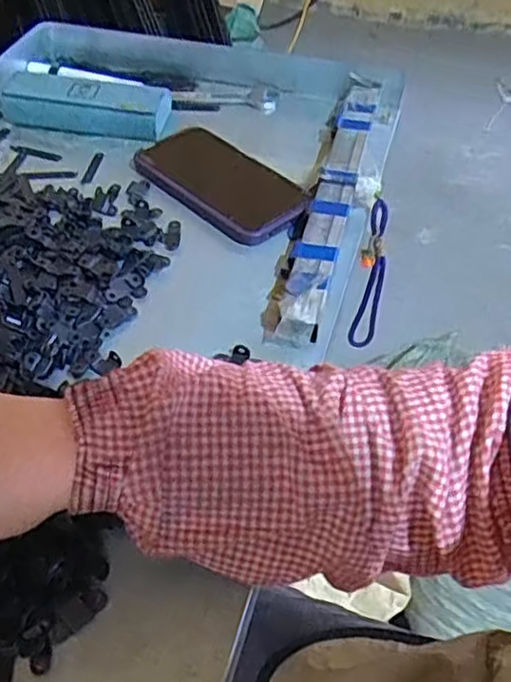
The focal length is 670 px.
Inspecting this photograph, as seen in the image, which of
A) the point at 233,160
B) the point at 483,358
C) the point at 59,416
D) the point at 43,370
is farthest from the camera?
the point at 233,160

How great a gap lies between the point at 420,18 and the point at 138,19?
4.726 ft

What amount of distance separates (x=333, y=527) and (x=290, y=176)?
37.7 centimetres

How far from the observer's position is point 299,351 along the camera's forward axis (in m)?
0.468

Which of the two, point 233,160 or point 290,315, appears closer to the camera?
point 290,315

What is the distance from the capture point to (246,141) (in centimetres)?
68.0

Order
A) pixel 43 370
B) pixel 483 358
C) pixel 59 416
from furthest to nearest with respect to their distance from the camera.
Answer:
pixel 43 370 > pixel 483 358 > pixel 59 416

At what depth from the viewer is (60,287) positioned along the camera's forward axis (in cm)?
48.6

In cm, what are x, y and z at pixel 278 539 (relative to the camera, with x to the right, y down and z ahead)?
(1.1, 9.8, 32.2)

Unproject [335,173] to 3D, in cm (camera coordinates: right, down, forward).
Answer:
(6.6, -13.9, 57.3)

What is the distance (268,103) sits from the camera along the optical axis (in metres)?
0.693

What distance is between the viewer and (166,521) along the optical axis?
32.0 centimetres

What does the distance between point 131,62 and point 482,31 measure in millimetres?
2184

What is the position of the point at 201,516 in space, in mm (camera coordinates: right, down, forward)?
(-26, 86, 320)

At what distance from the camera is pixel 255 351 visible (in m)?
0.465

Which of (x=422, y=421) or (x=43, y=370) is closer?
(x=422, y=421)

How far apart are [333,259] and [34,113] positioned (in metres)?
0.346

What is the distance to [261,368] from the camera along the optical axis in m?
0.356

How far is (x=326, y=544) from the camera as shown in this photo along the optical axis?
1.064 feet

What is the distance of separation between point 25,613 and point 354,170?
0.432m

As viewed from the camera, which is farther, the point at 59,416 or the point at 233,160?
the point at 233,160

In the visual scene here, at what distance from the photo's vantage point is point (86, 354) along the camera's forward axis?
0.454 metres

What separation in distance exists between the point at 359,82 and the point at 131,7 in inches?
39.97
